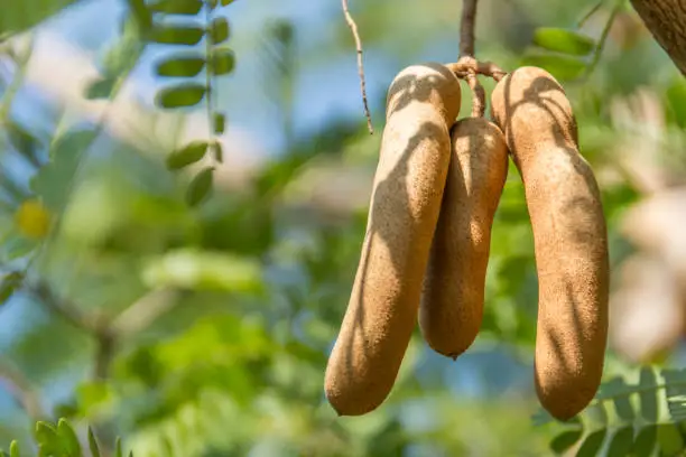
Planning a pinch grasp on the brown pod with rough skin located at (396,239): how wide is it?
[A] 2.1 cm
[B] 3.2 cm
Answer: A
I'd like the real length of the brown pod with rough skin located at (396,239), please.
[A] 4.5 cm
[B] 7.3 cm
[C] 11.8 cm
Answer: C
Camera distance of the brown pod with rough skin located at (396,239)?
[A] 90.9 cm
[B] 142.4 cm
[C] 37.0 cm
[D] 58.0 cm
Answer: D
